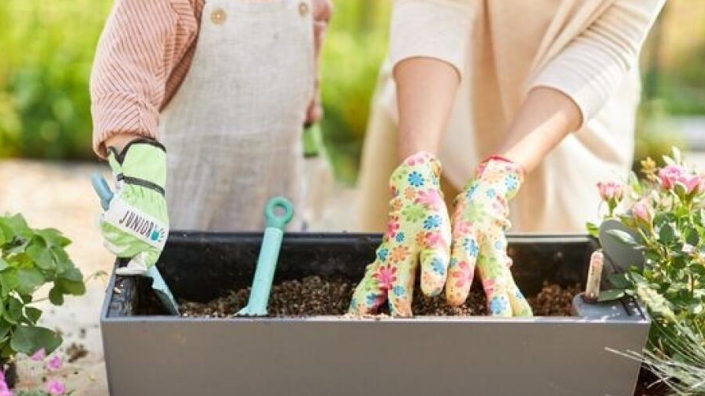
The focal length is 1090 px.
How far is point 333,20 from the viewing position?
361cm

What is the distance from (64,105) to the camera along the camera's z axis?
3163mm

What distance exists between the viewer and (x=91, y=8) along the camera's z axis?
3443 millimetres

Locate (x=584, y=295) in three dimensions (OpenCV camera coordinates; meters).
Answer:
(0.26, 0.11, 1.23)

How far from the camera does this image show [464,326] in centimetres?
113

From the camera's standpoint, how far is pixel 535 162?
142 centimetres

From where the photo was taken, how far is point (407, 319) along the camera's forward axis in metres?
1.13

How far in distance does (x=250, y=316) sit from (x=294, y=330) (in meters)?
0.05

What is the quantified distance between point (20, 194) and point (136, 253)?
1762 millimetres

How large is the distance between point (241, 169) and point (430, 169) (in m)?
0.38

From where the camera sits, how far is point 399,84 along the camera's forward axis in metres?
1.51

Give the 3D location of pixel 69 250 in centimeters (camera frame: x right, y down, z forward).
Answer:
(-63, 12, 244)

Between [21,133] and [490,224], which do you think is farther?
[21,133]

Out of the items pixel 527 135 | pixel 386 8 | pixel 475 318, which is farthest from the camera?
pixel 386 8

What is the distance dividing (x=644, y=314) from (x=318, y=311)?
1.28 ft

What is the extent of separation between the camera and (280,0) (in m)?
1.52

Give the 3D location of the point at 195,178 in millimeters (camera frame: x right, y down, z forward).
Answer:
(-229, -29, 1599)

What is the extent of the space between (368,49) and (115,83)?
86.8 inches

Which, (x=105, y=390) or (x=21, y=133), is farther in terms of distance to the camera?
(x=21, y=133)

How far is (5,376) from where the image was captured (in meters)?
1.39

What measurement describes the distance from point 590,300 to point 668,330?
0.11m

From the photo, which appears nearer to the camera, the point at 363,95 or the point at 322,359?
the point at 322,359

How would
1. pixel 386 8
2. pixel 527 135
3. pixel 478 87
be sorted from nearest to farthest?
1. pixel 527 135
2. pixel 478 87
3. pixel 386 8
